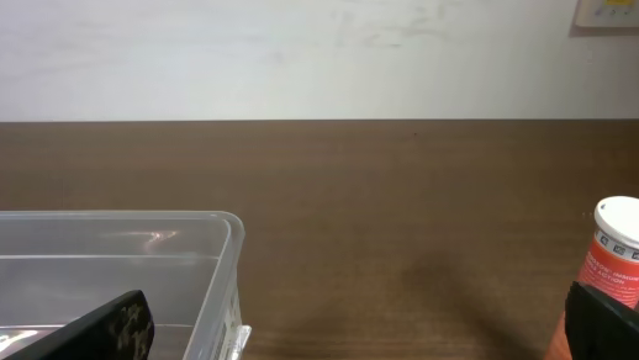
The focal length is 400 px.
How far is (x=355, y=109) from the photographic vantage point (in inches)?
24.17

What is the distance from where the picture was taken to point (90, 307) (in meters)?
0.297

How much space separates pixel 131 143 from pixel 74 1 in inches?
8.04

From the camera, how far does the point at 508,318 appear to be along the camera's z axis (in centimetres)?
29.5

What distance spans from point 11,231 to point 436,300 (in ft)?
0.980

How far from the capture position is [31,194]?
0.471 m

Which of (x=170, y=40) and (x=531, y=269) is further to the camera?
(x=170, y=40)

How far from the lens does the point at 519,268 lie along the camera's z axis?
33.9cm

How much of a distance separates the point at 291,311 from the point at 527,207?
0.270 m

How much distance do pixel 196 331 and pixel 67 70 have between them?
572 mm

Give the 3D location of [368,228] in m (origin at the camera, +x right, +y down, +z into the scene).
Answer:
(0.049, 0.048, 0.394)

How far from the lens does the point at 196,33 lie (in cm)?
56.6

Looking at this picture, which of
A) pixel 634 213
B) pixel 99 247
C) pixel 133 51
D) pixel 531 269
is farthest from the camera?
pixel 133 51

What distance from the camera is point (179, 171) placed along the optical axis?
0.504 meters

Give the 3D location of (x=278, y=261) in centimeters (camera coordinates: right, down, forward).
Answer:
(-3.6, 7.2, 36.0)

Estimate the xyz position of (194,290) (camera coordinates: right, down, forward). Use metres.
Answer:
(-0.086, 0.076, 0.283)

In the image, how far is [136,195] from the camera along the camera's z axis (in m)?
0.461

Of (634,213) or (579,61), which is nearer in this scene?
(634,213)

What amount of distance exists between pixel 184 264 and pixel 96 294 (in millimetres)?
74

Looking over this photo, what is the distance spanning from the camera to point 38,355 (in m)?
0.068

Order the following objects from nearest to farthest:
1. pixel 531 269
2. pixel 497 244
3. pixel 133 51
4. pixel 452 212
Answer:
pixel 531 269
pixel 497 244
pixel 452 212
pixel 133 51

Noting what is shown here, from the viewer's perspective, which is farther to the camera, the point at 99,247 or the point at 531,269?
the point at 531,269

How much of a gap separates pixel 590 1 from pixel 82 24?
2.282 feet
